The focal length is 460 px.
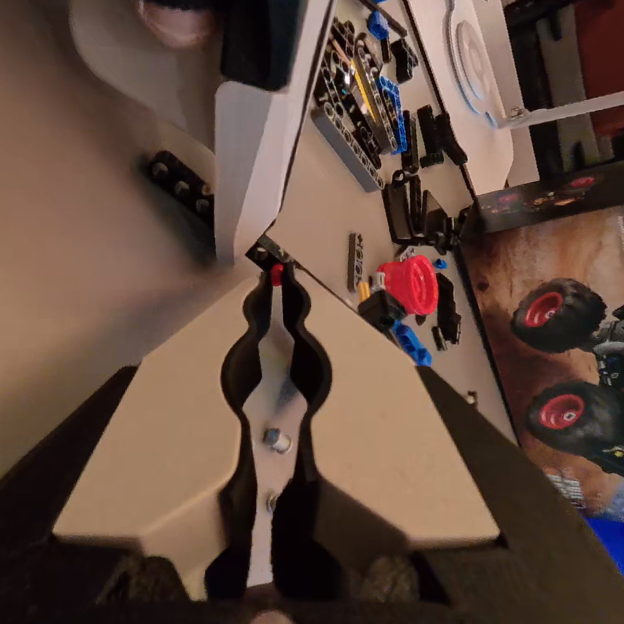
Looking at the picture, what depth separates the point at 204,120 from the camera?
0.372 ft

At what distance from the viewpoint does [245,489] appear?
0.246ft

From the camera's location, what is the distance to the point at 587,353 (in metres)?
0.324

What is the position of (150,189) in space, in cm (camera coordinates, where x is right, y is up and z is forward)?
(-5.1, 3.8, 14.0)

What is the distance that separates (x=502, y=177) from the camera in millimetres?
456

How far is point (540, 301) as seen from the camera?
321 millimetres

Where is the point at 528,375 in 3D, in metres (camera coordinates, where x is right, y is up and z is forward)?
(0.157, -0.048, 0.353)

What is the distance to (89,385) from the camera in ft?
0.380

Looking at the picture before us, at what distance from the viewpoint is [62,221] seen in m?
0.116

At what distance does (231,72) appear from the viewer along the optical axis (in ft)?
0.312

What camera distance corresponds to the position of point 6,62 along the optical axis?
11.0cm

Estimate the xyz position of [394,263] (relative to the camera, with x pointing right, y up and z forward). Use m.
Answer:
(0.041, 0.024, 0.241)

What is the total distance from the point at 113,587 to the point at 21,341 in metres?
0.071
